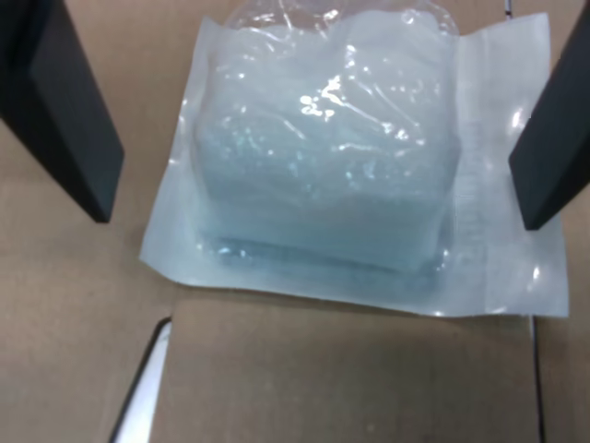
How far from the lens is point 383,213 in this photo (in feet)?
0.361

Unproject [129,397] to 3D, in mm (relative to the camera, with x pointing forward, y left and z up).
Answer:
(118, 35, -37)

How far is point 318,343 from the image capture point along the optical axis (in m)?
0.121

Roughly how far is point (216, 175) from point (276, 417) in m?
0.050

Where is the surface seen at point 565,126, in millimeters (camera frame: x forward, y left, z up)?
(97, -45, 16)

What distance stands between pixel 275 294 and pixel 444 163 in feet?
0.151

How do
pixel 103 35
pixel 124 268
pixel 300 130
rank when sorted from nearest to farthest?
pixel 300 130
pixel 124 268
pixel 103 35

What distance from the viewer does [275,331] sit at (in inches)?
4.81

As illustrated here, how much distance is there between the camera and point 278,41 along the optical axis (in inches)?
4.66

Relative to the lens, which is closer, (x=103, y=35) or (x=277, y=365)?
(x=277, y=365)

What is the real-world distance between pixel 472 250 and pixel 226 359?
5.8 centimetres

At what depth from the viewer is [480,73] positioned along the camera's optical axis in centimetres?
14.4

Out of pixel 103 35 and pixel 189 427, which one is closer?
pixel 189 427

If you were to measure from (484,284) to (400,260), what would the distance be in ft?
0.060

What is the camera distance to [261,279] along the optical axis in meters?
0.125

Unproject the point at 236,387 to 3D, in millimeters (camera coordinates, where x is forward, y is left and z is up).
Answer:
(118, 13, -34)

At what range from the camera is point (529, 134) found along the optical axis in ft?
0.362

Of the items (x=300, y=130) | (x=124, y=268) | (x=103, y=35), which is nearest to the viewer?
(x=300, y=130)

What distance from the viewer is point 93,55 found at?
16.0 centimetres

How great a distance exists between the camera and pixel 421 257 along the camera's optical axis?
0.121 m

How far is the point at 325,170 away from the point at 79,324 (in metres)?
0.065

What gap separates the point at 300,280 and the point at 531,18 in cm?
8.9
